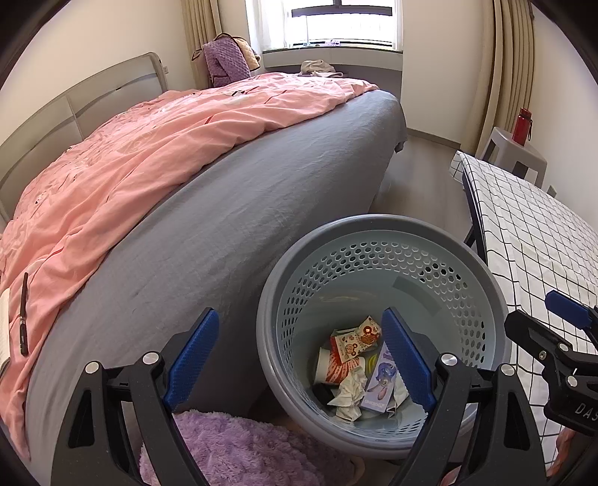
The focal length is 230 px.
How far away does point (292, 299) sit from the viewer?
0.265 m

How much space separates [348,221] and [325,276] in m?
0.081

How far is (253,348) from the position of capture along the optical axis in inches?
10.56

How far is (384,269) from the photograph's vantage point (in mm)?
327

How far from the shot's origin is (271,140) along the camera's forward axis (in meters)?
0.402

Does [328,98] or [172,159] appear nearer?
[172,159]

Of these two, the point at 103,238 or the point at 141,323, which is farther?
the point at 103,238

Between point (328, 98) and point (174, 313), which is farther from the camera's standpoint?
point (328, 98)

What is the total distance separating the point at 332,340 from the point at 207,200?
11.26 inches

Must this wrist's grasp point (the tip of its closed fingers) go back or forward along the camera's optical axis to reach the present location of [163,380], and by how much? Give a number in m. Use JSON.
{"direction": "back", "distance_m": 0.069}

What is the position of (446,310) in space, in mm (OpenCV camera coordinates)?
(211, 80, 275)

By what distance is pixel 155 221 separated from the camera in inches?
10.53

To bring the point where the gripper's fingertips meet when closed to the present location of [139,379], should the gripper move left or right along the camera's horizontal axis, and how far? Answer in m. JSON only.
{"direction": "left", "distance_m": 0.054}

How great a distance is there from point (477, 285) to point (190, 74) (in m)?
2.673

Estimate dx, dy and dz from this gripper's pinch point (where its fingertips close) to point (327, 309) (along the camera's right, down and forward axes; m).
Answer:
(0.043, 0.049, 0.218)

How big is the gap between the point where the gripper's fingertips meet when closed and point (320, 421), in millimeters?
86

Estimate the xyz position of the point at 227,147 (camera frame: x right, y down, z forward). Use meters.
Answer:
(-0.131, -0.196, 0.370)

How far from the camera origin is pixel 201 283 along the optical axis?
0.223 m

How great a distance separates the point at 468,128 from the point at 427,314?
181.7 cm

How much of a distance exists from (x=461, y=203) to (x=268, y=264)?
1.296 metres

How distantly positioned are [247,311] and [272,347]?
86 mm

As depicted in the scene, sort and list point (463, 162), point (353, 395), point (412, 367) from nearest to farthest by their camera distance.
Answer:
point (412, 367), point (353, 395), point (463, 162)

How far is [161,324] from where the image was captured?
0.190m

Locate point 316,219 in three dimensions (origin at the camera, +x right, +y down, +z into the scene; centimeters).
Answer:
(2.5, -5.5, 35.0)

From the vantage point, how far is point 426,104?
1383 millimetres

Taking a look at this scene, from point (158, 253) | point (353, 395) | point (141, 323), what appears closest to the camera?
point (141, 323)

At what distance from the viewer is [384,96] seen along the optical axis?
79.2cm
